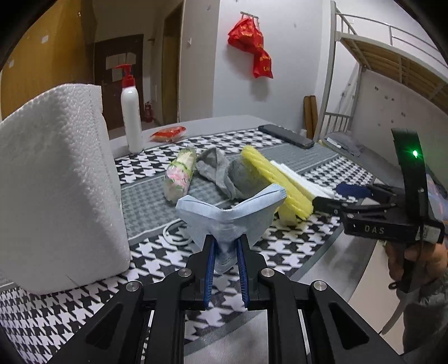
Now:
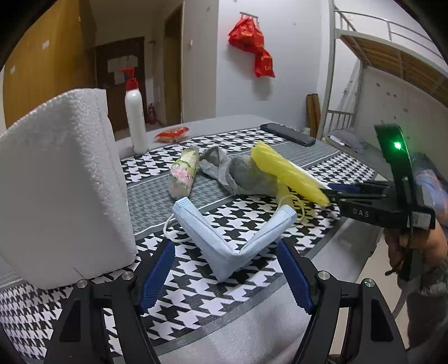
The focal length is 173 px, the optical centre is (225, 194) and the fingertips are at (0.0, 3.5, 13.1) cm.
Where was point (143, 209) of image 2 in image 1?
[138, 212]
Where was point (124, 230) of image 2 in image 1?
[117, 237]
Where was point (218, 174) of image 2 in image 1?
[215, 177]
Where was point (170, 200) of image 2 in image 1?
[165, 203]
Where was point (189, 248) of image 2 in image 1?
[185, 255]
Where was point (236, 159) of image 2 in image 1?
[236, 161]
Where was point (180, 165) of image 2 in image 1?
[176, 167]
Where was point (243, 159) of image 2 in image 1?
[242, 161]
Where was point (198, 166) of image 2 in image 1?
[195, 168]
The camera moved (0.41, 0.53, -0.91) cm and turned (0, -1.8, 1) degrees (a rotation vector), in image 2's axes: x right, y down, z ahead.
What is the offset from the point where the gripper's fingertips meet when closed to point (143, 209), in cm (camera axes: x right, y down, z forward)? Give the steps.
Same point in image 1: (138, 212)
Lens distortion: small
With the camera's turn undone = (138, 212) rotated by (0, 1.8, -1) degrees = (145, 213)
Disparity in y = 213 - 209 = 4 px, too small to triangulate
Depth by eye ≈ 21.7 cm
Right of the camera ≈ -11.2 cm
Down from the camera ≈ 1.9 cm
Offset = (right, down, depth) - fingertips = (-11.2, 1.9, 21.7) - (0.0, 3.5, 13.1) = (-11.2, -1.6, 8.6) cm
Is that point where the fingertips would close? no
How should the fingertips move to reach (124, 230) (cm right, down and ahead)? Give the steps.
Same point in image 1: (117, 237)
Lens distortion: too large to triangulate
Depth by eye ≈ 13.2 cm
Right of the camera ≈ -8.9 cm
Down from the camera ≈ 3.2 cm
Offset = (right, down, depth) - fingertips = (-8.9, 3.2, 13.2) - (0.0, 3.5, 13.1) = (-8.9, -0.3, 0.1) cm
Is that point where the fingertips would close? no
